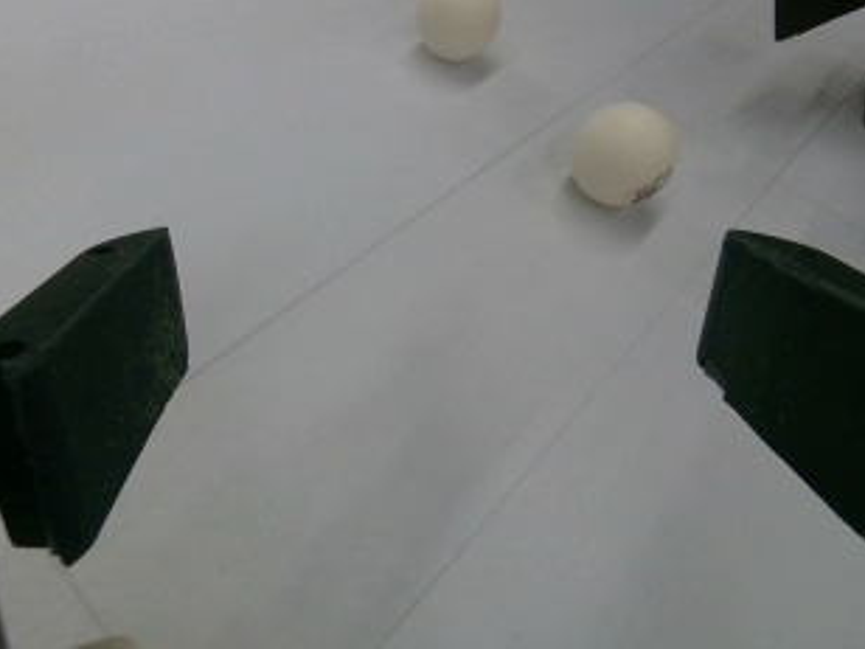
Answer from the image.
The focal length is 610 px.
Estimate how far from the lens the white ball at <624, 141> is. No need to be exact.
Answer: 22 centimeters
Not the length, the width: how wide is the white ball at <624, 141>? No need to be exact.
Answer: 4 centimeters
